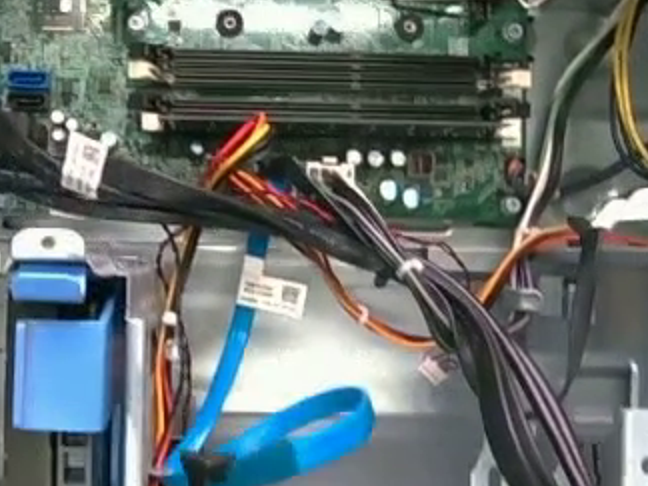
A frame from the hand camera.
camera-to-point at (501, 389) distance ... 24.4 cm
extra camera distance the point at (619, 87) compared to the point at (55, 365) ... 14.4 cm
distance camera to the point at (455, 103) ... 33.5 cm
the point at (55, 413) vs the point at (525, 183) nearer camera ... the point at (55, 413)
